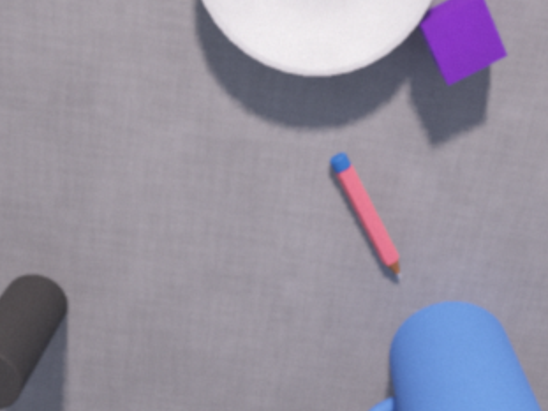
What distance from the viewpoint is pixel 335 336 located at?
483mm

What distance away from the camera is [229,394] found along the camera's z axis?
50.3 centimetres

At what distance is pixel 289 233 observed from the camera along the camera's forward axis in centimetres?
45.7

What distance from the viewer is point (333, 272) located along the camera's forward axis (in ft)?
1.527

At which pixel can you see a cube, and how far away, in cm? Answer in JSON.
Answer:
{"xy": [460, 36], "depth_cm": 37.6}

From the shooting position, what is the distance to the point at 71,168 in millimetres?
447

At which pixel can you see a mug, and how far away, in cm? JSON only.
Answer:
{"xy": [446, 390], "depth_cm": 39.2}

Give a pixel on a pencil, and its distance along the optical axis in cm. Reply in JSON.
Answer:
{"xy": [365, 210], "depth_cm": 43.8}

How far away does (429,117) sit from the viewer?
1.397 ft
